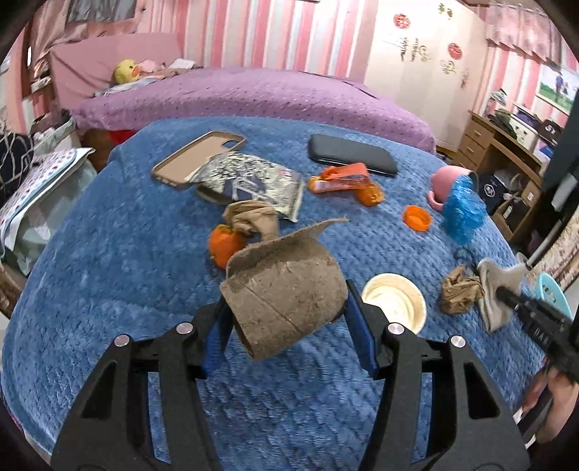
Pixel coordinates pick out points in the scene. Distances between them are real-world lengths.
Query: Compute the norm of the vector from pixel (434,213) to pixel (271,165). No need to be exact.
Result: 25 cm
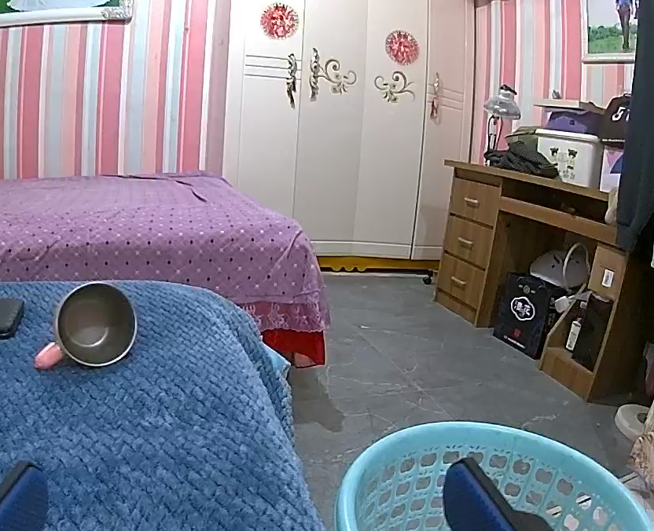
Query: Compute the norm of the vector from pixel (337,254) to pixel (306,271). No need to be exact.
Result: 161 cm
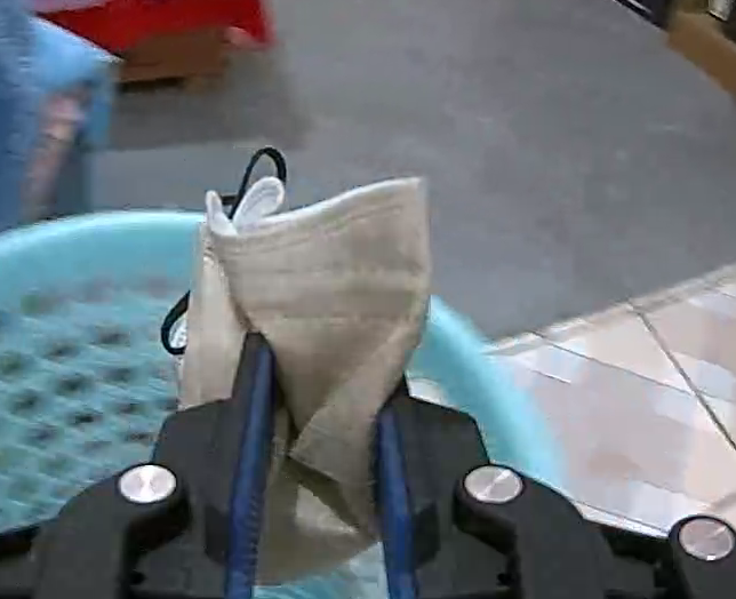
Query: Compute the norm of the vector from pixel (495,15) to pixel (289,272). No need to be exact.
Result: 164 cm
